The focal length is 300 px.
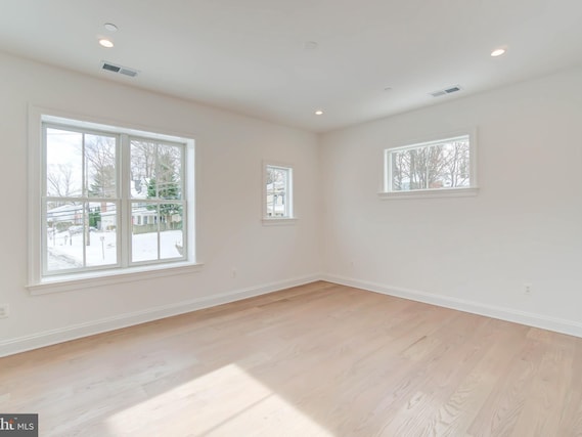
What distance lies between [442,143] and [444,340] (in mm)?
2581

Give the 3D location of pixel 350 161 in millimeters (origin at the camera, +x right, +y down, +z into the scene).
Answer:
(1016, -978, 5137)

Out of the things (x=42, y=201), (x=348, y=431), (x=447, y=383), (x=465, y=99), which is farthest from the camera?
(x=465, y=99)

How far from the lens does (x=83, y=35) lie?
2457 millimetres

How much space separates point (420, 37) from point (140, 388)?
3512 millimetres

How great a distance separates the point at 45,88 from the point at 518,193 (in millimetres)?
5056

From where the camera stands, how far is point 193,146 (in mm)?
3967

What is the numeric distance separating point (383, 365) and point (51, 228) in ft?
11.4

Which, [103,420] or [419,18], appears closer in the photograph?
[103,420]

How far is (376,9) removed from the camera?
7.09 feet

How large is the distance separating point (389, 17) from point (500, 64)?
4.93 feet

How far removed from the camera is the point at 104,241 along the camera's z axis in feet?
11.4

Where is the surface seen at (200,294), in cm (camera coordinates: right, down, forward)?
(-120, 101, 402)

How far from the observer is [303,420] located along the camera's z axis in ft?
6.10

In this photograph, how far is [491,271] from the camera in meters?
3.61

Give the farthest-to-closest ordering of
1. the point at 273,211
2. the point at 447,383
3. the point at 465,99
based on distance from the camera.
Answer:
1. the point at 273,211
2. the point at 465,99
3. the point at 447,383

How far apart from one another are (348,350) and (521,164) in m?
2.83

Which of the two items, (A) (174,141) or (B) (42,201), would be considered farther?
(A) (174,141)

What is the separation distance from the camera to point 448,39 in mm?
2518

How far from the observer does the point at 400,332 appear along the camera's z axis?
10.4ft

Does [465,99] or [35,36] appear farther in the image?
[465,99]

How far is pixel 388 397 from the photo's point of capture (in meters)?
2.07

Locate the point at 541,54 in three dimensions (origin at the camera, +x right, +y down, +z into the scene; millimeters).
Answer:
(2323, -1516, 2762)
